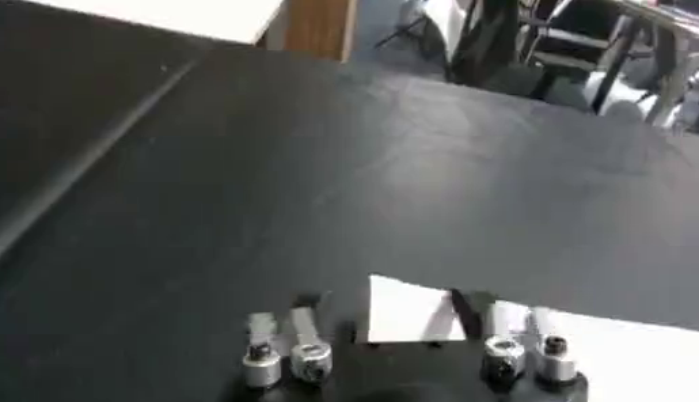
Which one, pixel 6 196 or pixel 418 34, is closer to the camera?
pixel 6 196

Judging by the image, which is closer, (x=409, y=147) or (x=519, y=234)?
(x=519, y=234)

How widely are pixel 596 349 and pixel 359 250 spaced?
0.143 meters

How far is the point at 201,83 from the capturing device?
43.1 centimetres

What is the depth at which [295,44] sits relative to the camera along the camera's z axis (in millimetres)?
1101

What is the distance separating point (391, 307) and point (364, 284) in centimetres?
2.9

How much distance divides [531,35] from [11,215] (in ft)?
7.264

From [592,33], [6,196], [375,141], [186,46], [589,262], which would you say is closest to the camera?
[6,196]

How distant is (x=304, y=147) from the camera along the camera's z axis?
37.0 cm

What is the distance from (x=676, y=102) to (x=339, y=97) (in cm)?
170.9

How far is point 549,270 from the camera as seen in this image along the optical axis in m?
0.295

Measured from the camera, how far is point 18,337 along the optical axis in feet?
0.658

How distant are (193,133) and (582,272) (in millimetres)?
306

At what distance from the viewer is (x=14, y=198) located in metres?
0.266

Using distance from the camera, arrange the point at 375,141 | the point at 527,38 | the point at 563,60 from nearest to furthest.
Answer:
the point at 375,141 < the point at 563,60 < the point at 527,38

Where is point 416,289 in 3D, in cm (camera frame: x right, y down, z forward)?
(3.7, 4.9, 24.9)

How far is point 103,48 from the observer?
1.496 ft

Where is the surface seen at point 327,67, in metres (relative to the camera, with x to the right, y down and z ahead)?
(-0.024, -0.156, 0.521)

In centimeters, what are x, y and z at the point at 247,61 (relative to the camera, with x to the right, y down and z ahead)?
(-11.1, -15.3, 49.5)

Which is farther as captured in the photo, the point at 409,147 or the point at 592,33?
the point at 592,33

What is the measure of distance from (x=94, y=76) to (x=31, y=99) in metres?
0.060

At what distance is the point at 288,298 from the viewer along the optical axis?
0.797ft

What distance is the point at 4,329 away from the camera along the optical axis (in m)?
0.202
